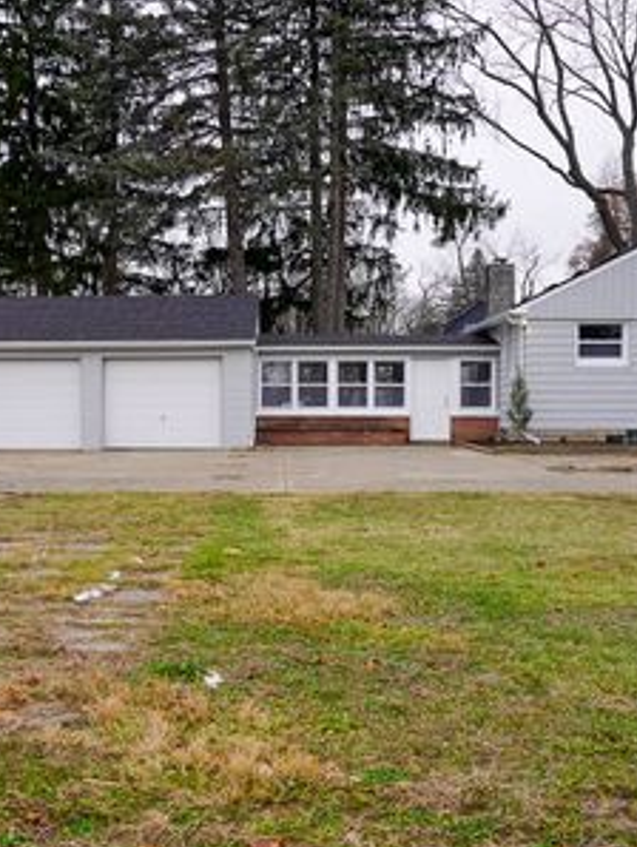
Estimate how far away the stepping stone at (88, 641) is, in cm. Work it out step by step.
Opposite edges: (55, 638), (130, 646)
True span ≈ 36.5 cm
Apparent span = √((130 - 55)² + (646 - 638)²) = 75 px
Focal length ≈ 970 px
Depth = focal length · true span / apparent span = 970 · 36.5 / 75 = 472.1 cm
